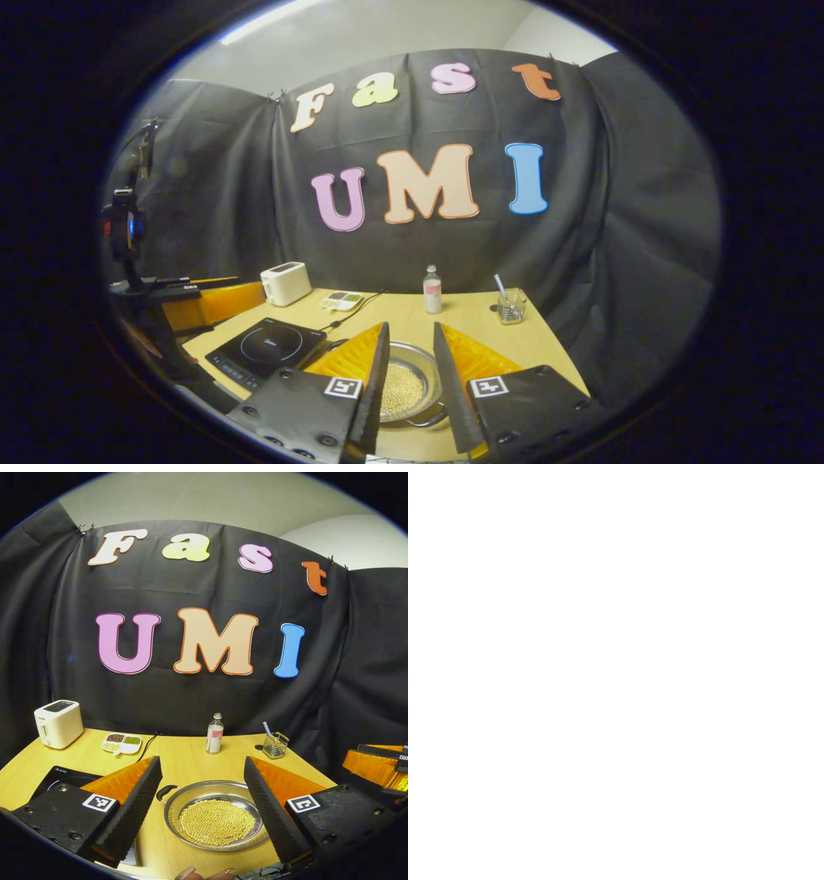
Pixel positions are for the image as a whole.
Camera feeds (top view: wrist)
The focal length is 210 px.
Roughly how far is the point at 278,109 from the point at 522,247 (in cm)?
157.7

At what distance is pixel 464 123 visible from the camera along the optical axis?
0.73 metres

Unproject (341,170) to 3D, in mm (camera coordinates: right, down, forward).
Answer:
(-317, -313, 855)

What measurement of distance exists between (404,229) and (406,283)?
26.9cm

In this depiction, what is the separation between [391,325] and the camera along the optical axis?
0.62 metres

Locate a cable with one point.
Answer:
(349, 312)

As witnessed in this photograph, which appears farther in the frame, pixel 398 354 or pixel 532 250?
pixel 532 250

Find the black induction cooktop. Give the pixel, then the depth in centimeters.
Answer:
[270, 344], 38.6 centimeters

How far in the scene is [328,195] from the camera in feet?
2.89

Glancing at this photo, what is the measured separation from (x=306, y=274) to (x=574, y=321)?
139.8cm

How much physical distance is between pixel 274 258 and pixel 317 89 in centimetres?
109.5

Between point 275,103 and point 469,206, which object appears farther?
point 275,103

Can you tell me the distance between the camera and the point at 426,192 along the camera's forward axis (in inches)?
31.75

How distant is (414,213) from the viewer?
83.1 cm

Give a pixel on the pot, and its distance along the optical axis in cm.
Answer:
(406, 380), 35.3 cm

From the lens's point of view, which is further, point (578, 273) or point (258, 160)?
point (258, 160)

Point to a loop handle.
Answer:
[430,422]

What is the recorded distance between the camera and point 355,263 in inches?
35.95

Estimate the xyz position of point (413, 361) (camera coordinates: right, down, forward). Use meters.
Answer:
(0.003, 0.327, 0.381)

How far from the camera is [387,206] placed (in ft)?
2.77

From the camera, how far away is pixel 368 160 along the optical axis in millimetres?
829
